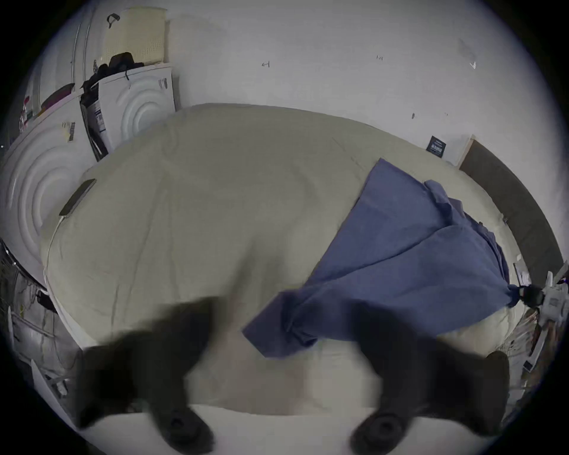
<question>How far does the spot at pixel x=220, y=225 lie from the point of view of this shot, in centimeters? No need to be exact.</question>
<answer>21 cm.</answer>
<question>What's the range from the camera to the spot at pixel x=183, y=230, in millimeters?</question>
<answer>195 mm.</answer>
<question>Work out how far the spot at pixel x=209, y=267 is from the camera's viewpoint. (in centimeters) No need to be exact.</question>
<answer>17 cm.</answer>
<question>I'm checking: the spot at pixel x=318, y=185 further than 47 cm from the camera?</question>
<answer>No.</answer>
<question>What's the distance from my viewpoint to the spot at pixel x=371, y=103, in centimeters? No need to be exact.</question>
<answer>76 cm.</answer>
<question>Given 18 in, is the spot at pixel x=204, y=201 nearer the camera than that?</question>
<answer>Yes.</answer>
